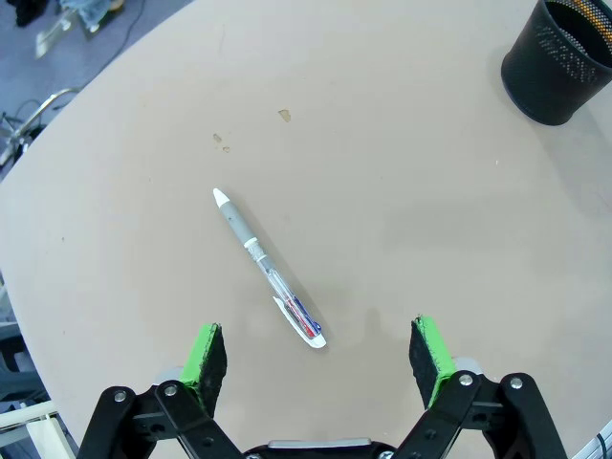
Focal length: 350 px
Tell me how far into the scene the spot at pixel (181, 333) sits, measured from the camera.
255 millimetres
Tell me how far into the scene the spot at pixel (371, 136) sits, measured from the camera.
251 millimetres
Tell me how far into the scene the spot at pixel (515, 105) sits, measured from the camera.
237 millimetres
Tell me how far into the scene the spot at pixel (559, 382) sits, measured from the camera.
208 millimetres
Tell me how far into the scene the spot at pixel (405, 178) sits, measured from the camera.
244 millimetres
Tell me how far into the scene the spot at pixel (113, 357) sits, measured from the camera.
262 millimetres
